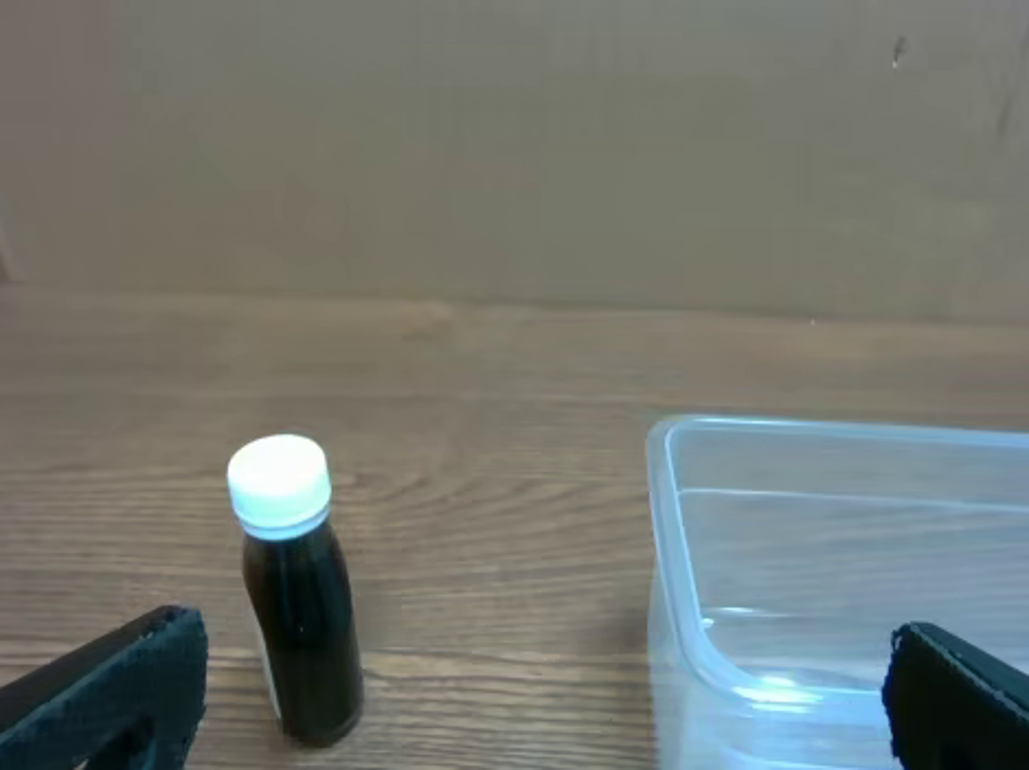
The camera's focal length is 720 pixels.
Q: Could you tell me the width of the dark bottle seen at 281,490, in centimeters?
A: approximately 3.0 centimeters
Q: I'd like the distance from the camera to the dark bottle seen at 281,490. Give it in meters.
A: approximately 0.214 meters
